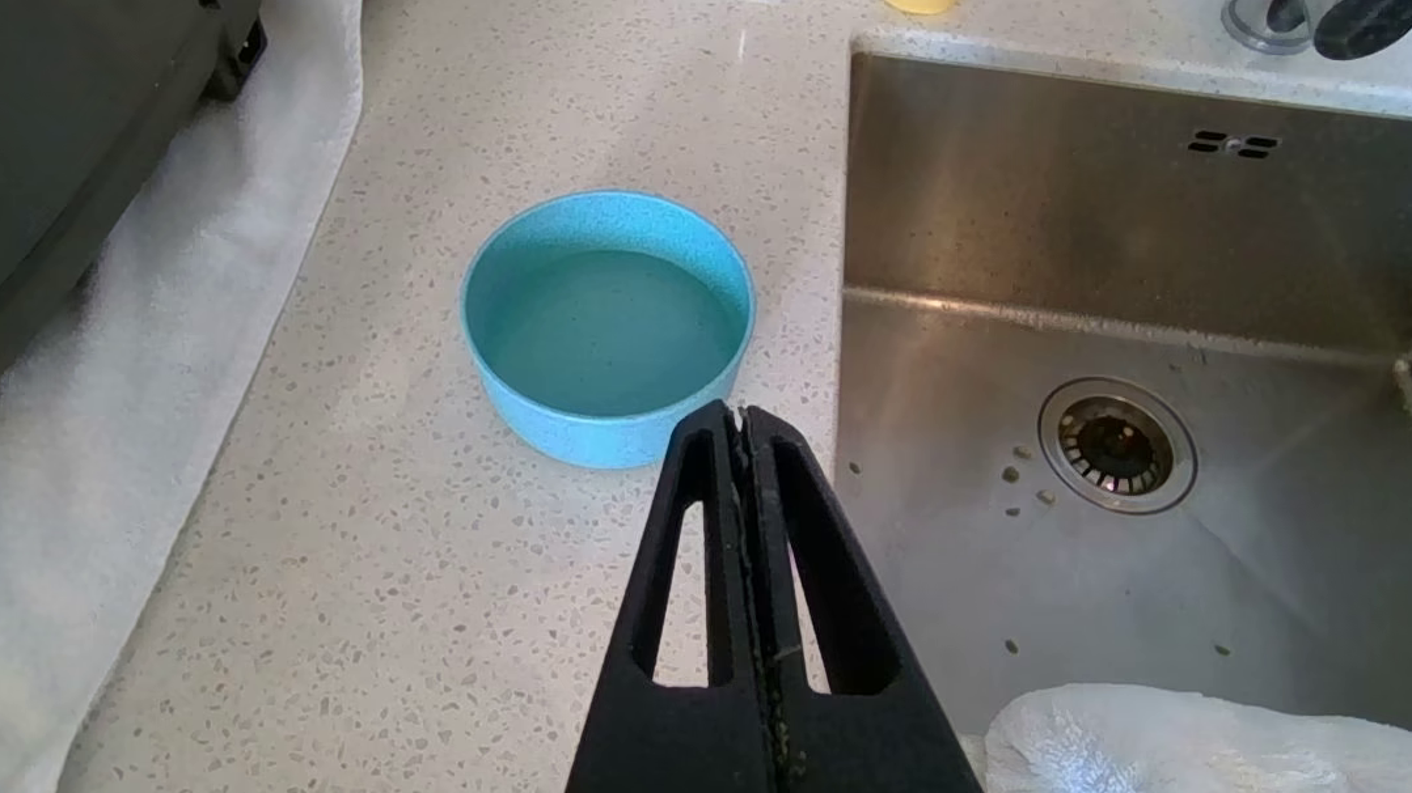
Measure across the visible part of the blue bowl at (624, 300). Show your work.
Real span ≈ 12.0 cm
Edges: (503, 417), (707, 221)
Apparent span = √((707 − 503)² + (417 − 221)²) = 283 px
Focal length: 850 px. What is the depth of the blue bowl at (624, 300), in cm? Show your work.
Distance = focal length × real span / apparent span = 850 × 12.0 / 283 = 36.0 cm
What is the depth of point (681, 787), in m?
0.069
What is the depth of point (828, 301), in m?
0.398
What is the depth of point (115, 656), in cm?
30.2
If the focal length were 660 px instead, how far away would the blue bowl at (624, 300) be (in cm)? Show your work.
Distance = focal length × real span / apparent span = 660 × 12.0 / 283 = 28.0 cm
